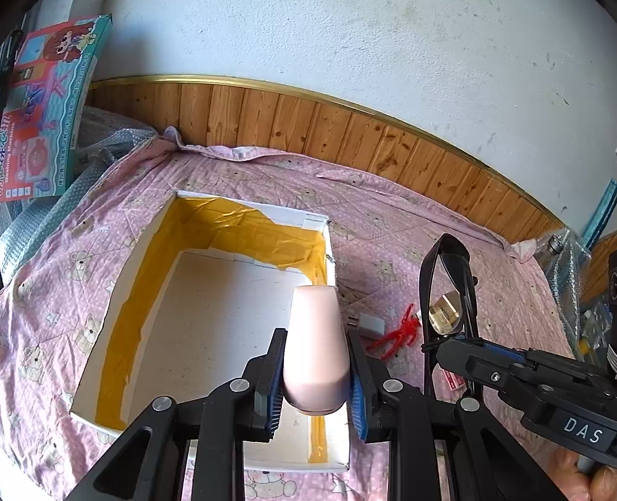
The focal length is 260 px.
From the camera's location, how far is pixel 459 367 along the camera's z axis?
112 millimetres

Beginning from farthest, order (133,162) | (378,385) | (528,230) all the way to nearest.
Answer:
(528,230) → (133,162) → (378,385)

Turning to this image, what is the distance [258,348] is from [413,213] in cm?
58.1

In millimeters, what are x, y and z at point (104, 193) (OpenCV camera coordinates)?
(-464, -139, 445)

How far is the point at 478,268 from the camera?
0.604 meters

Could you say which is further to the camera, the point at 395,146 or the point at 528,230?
the point at 528,230

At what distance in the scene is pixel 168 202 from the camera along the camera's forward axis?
1.012ft

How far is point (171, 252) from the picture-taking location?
0.354 meters

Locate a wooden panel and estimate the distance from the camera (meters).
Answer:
(315, 118), 0.593 meters

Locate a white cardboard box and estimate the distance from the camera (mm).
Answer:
[122,280], 222 mm

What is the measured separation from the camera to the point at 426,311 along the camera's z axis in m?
0.141

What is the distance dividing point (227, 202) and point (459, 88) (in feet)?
2.050

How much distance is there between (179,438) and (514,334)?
683 mm

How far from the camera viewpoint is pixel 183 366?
10.61 inches

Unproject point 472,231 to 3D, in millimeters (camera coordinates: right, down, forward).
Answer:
(540, -71, 728)

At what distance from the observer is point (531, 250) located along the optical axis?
0.679 metres

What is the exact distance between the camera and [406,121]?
1.886 ft

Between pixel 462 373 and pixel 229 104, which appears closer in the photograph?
pixel 462 373

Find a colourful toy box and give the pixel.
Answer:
(46, 111)

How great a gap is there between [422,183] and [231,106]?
0.564 meters
